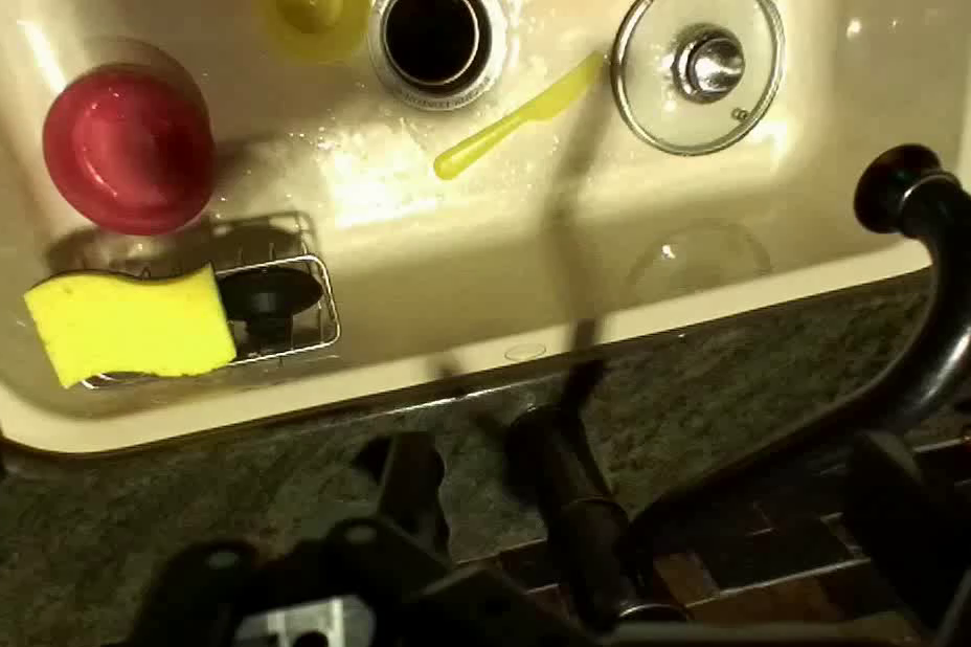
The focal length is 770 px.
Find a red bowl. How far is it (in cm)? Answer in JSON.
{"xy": [127, 147], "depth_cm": 58.1}
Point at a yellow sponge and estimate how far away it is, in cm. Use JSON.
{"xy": [135, 325], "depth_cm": 51.3}
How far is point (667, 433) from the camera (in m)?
0.57
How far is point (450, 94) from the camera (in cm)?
64.4
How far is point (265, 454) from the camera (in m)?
0.51
